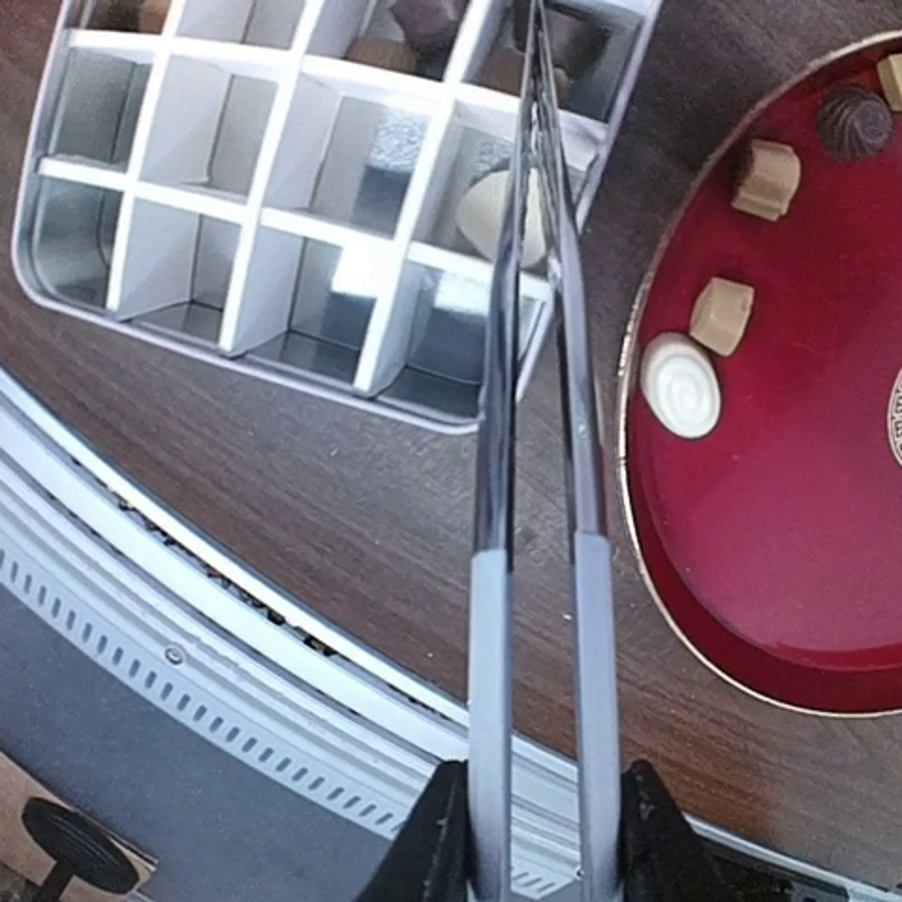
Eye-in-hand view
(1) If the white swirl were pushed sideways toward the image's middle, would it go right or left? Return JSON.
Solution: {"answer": "left"}
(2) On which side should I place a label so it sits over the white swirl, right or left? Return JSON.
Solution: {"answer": "right"}
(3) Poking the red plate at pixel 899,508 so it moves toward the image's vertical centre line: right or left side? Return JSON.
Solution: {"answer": "right"}
